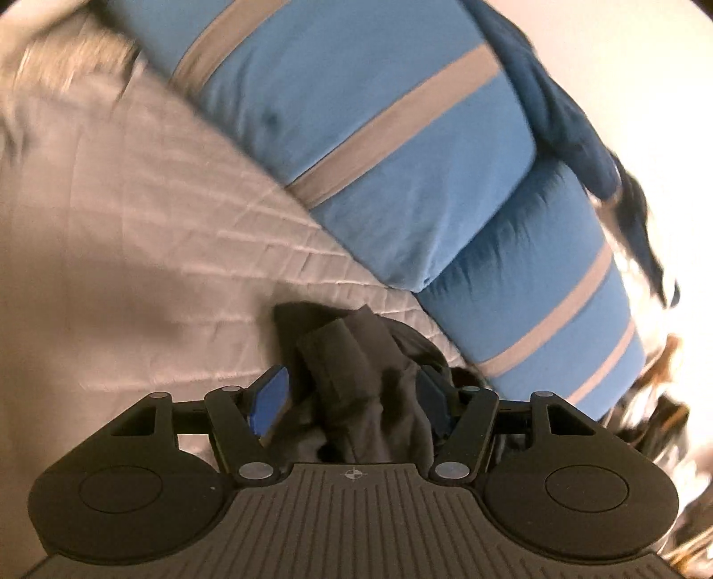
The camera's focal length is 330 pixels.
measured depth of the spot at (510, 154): 38 centimetres
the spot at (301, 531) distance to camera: 5 centimetres
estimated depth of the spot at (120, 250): 18 centimetres
